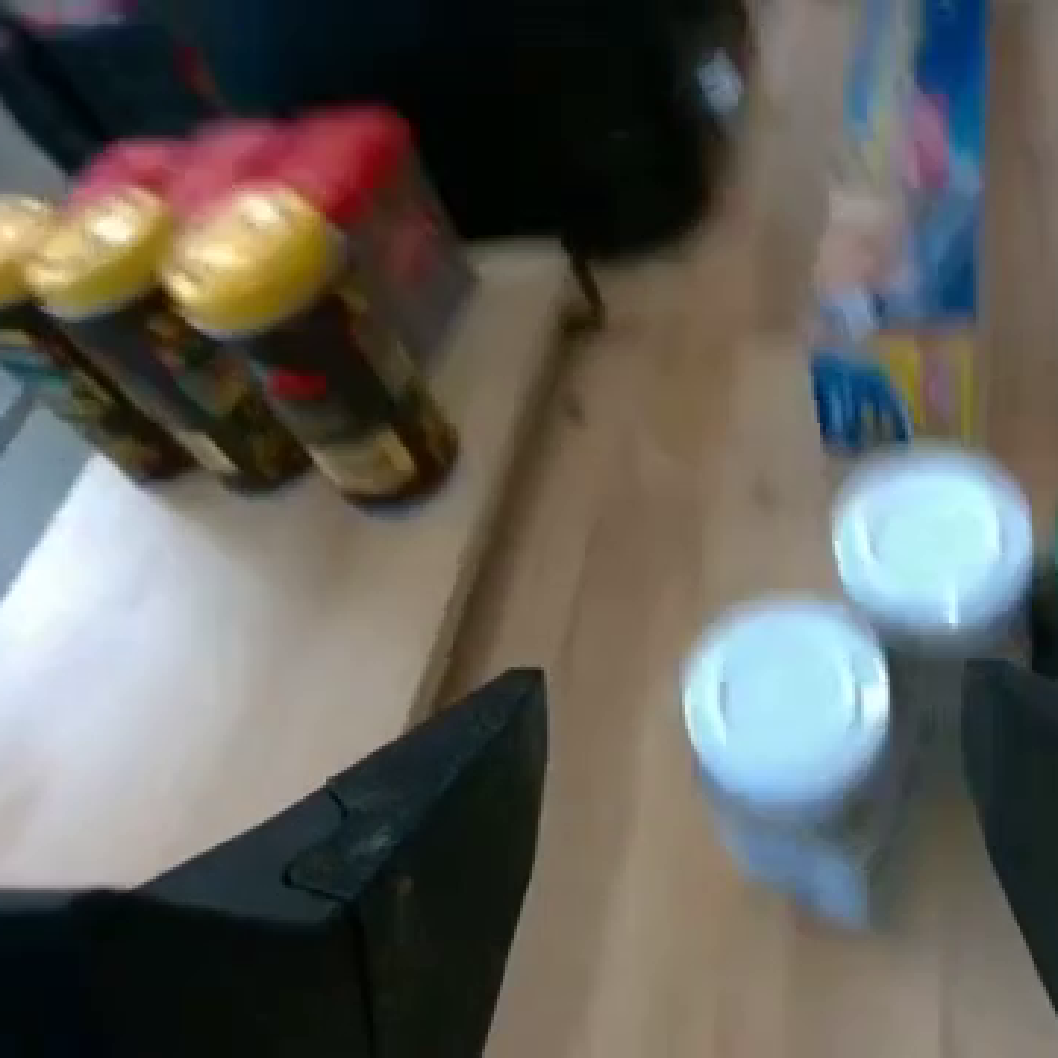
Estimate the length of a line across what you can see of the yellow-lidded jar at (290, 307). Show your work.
Physical size ~ 11.2 cm
Opposite edges: (205, 213), (443, 478)
Size in the image = sqrt((443 - 205)**2 + (478 - 213)**2) = 356 px
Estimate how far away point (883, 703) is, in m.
0.20
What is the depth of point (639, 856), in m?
0.30
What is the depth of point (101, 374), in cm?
34.5
